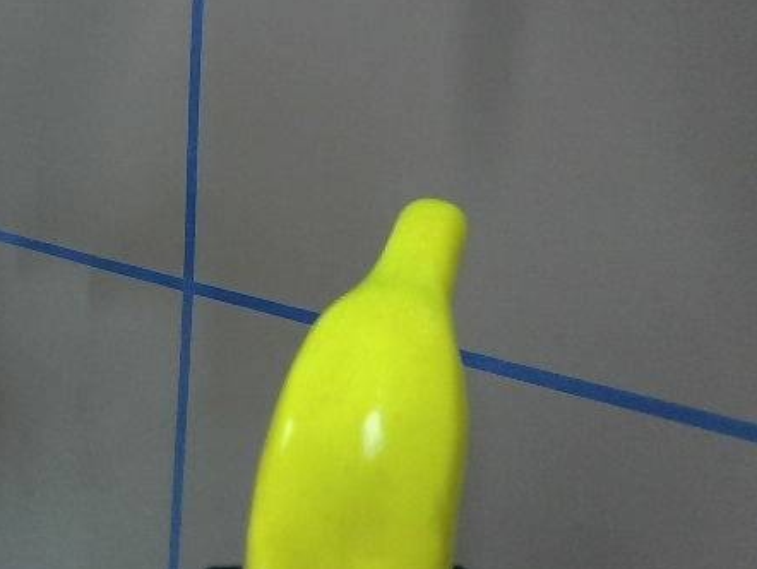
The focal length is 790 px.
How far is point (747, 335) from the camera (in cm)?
40.4
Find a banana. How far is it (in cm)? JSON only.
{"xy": [358, 485], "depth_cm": 10.8}
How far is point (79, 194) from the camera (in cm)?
67.0
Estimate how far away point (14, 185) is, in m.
0.718
